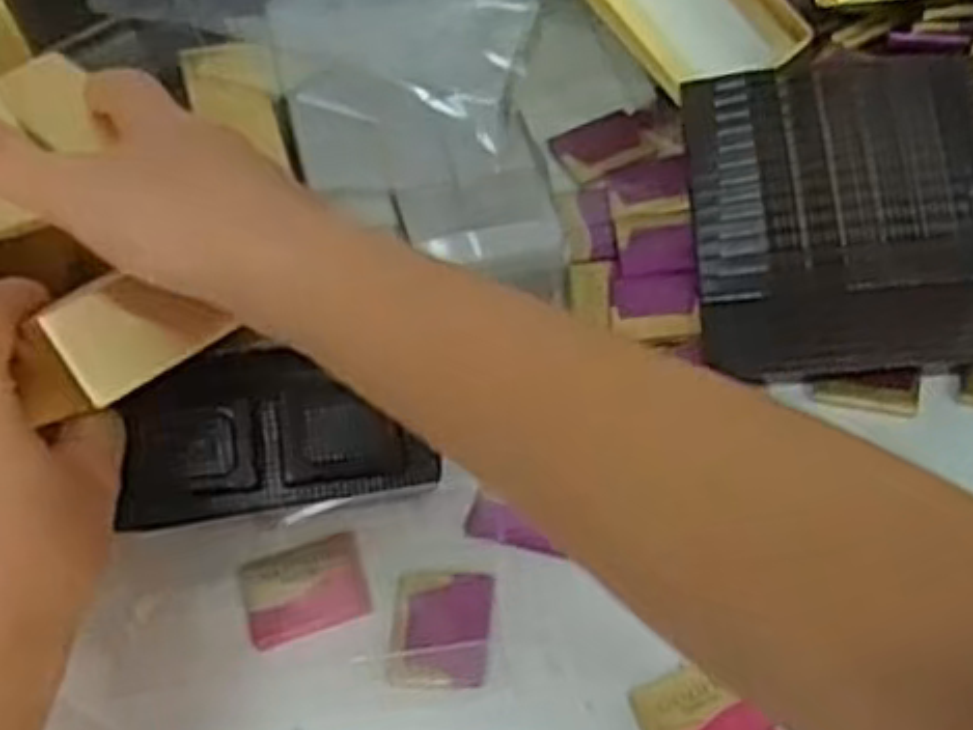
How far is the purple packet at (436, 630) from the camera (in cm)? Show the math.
Edge pixels: (442, 571), (442, 689)
Real size ≈ 4.0 cm
Size in the image = 689 - 571 = 118 px
Focal length ≈ 1240 px
Depth = focal length * real size / size in the image = 1240 * 4.0 / 118 = 42.0 cm
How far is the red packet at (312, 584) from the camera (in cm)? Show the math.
Edge pixels: (243, 610), (364, 571)
Real size ≈ 4.4 cm
Size in the image = sqrt((364 - 243)^2 + (610 - 571)^2) = 127 px
Depth = focal length * real size / size in the image = 1240 * 4.4 / 127 = 43.0 cm
